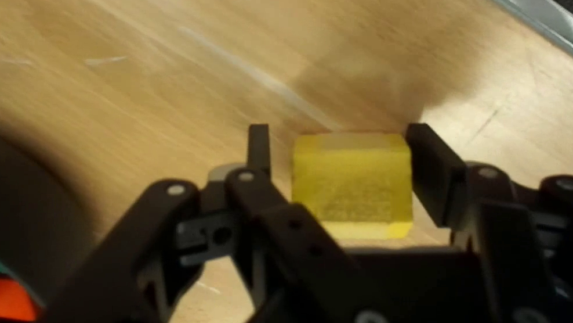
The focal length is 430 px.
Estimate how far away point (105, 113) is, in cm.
18.0
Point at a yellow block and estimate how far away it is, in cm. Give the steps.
Pixel: (351, 166)
Edge pixels: (292, 186), (411, 185)
Size in the image = √((411 − 292)² + (186 − 185)²) = 119 px
True size ≈ 3.9 cm
Depth = focal length × true size / size in the image = 430 × 3.9 / 119 = 14.1 cm
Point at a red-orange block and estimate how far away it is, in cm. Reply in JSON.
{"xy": [0, 300], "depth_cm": 19.9}
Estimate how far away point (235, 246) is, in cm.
12.0
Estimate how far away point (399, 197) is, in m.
0.140
